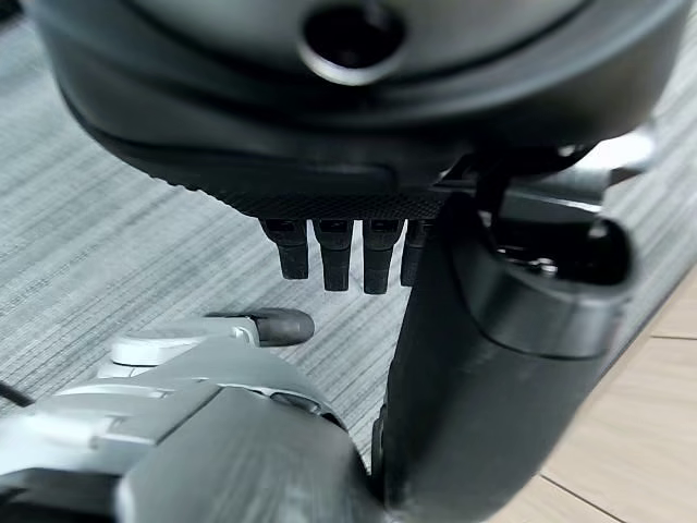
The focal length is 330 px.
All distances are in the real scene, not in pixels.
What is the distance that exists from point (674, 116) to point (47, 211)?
1.275m

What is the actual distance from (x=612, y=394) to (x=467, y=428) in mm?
729

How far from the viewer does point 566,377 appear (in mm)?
52

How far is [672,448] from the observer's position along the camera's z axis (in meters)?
0.474

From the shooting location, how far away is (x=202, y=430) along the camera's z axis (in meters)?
0.097

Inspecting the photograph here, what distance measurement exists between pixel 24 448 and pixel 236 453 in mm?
58

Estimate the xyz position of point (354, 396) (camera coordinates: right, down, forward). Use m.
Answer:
(-0.017, 0.214, 0.586)

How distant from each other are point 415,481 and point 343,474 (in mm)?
32

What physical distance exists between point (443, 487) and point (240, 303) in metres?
0.515

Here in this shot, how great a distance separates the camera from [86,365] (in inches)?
19.10

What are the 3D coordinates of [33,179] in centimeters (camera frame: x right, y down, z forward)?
(-47.4, -13.8, 46.8)

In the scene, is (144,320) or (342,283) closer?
(342,283)

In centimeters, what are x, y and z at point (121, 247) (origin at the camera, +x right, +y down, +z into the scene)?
(-36.5, -4.1, 49.7)

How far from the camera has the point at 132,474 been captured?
0.255ft

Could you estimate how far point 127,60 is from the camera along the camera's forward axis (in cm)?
4.2

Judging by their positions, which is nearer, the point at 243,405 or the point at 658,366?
the point at 243,405

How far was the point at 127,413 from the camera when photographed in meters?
0.105

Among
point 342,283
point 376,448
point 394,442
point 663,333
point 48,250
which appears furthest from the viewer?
point 663,333

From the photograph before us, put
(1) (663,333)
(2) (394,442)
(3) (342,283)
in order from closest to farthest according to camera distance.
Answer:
(2) (394,442)
(3) (342,283)
(1) (663,333)

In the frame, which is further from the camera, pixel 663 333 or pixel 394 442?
pixel 663 333

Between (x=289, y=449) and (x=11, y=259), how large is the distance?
0.604m

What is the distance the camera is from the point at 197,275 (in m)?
0.523

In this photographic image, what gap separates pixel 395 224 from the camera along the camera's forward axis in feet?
0.380
